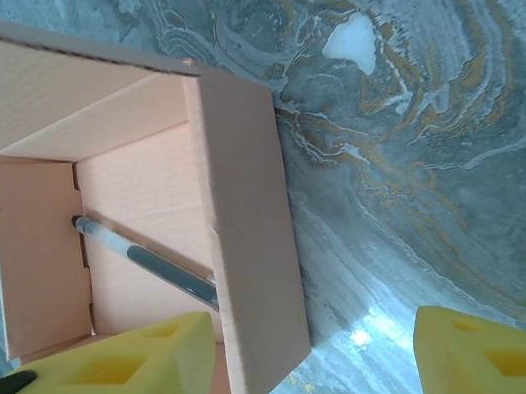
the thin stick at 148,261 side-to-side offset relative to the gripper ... 7 cm left
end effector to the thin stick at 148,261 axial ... 7 cm
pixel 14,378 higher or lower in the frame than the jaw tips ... lower
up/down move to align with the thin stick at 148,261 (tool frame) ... 4 cm down
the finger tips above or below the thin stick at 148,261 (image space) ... below
